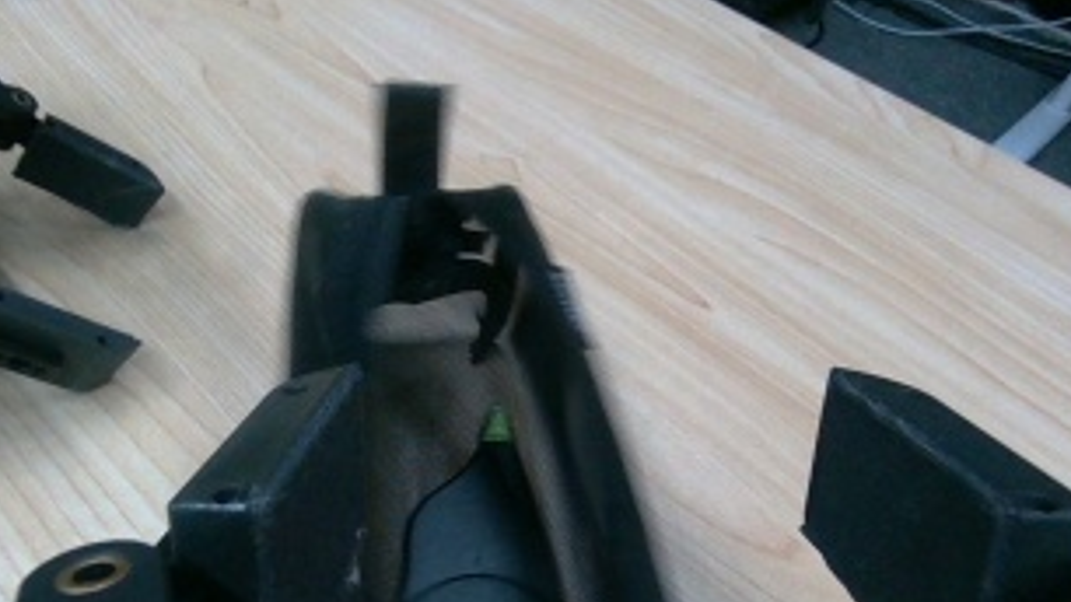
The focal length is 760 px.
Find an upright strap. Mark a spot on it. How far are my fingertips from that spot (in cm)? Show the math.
Where the fingertips would meet: pixel (573, 432), depth ≈ 11.2 cm
Upright strap: pixel (414, 134), depth ≈ 19.2 cm
Ahead = object depth − fingertip depth = 19.2 − 11.2 = 8.0 cm
Right of the fingertips ≈ -3.4 cm
Down from the fingertips ≈ -7.0 cm
Distance = √(ahead² + right² + down²) = √(8.0² + (-3.4)² + (-7.0)²) = 11.2 cm
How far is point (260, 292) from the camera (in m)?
0.258
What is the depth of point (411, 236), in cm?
19.9
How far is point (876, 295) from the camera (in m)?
0.287
